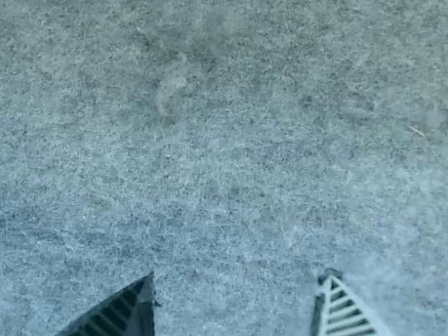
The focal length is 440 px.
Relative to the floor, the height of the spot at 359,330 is 84 mm.
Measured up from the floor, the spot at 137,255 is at 0 mm.
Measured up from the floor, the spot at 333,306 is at 77 mm.
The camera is 185 mm above the floor.
